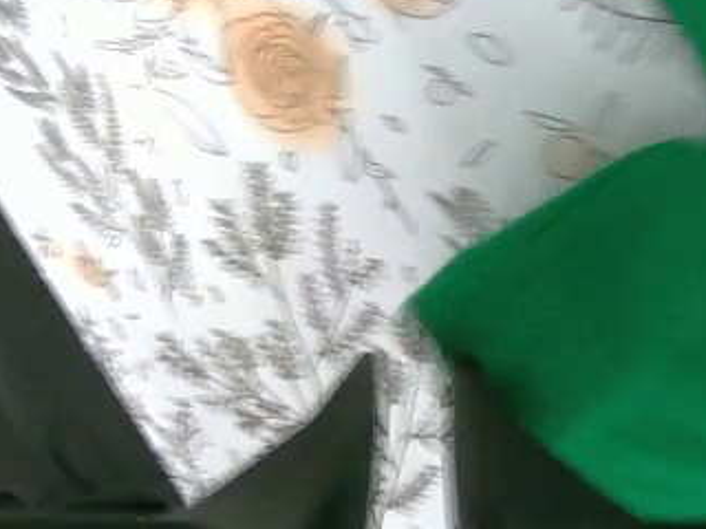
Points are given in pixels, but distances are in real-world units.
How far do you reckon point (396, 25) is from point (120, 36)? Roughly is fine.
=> 7 cm
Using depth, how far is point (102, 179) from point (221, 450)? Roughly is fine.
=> 9 cm
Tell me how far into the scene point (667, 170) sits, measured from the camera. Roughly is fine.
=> 14 cm
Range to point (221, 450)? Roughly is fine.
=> 26 cm
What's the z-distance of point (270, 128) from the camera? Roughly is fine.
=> 20 cm
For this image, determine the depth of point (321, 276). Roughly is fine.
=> 21 cm
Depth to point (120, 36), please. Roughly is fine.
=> 20 cm
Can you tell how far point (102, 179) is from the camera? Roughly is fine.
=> 23 cm
